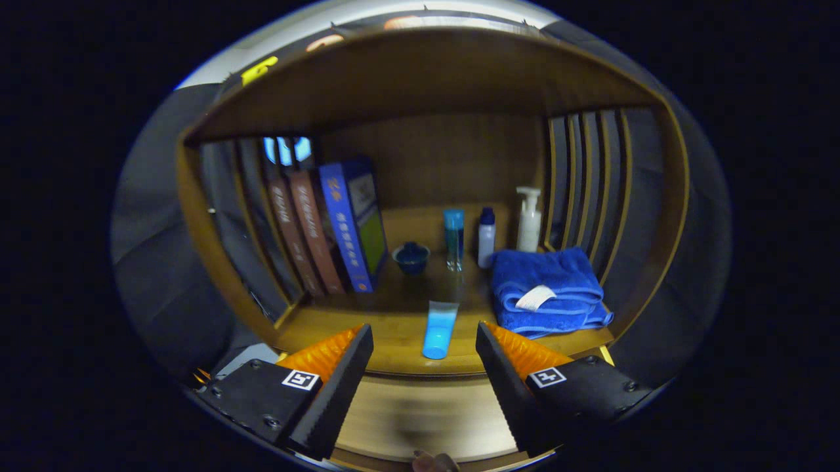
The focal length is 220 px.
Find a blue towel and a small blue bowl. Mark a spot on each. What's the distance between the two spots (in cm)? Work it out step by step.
Blue towel: at (573, 312), depth ≈ 22.8 cm
Small blue bowl: at (409, 254), depth ≈ 42.7 cm
Gap in the image plane ≈ 24.6 cm
Depth gap = 42.7 − 22.8 = 19.9 cm
Distance = √(gap in the image plane² + depth gap²) = √(24.6² + 19.9²) = 31.6 cm
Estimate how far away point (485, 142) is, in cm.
39.6
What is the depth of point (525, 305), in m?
0.246
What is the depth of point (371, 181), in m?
0.421
